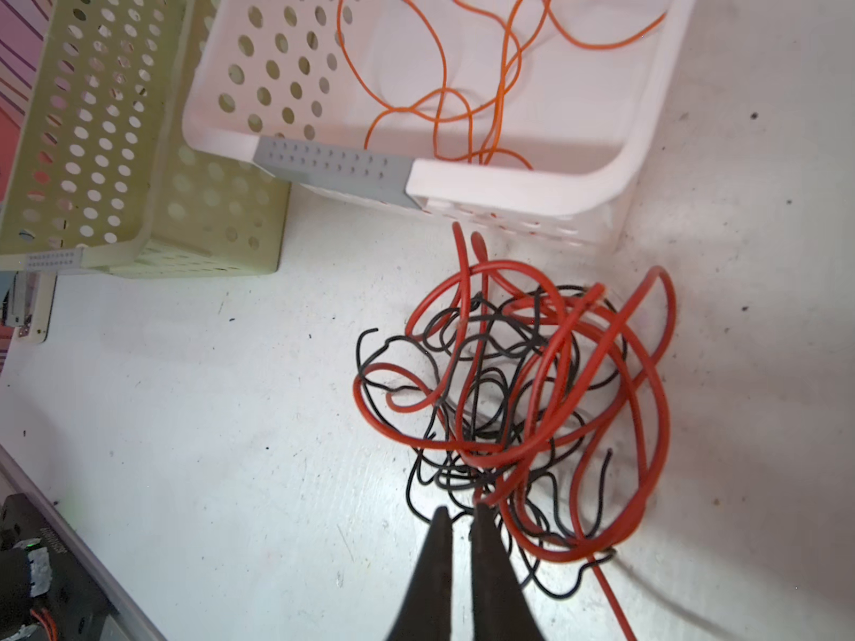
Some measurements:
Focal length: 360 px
To get to the green perforated basket near 121,203, which way along the depth axis does the white basket near 584,101 move, closer to the camera or farther from it?
=> farther
In the picture, would the green perforated basket near 121,203 be moved right or left to get to the white basket near 584,101?
=> right
